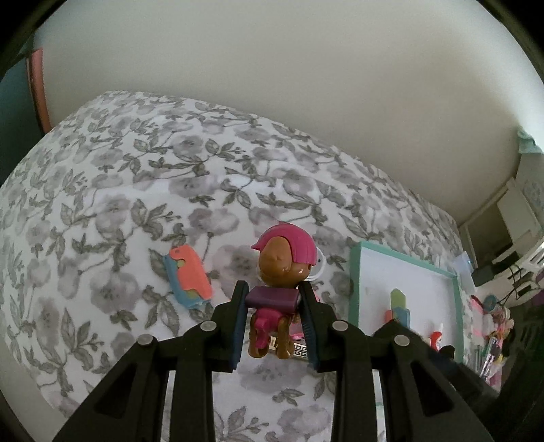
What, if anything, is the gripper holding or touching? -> The gripper appears to be holding a small brown doll-like figure with pink on its head.
Looking at this photo, what's the depth of point 300,88, in centimeters? -> 40.4 cm
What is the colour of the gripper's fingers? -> Black
Need depth of the floral bed near 102,204 from the camera. Answer in centimeters. -> 24.0 cm
which is deeper the pale wall near 272,85 or point 264,187 -> the pale wall near 272,85
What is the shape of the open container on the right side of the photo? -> Rectangular
How far would I have to move to get from point 300,88 to the floral bed near 102,204 in a straight line, in centimeters? -> 47.1 cm
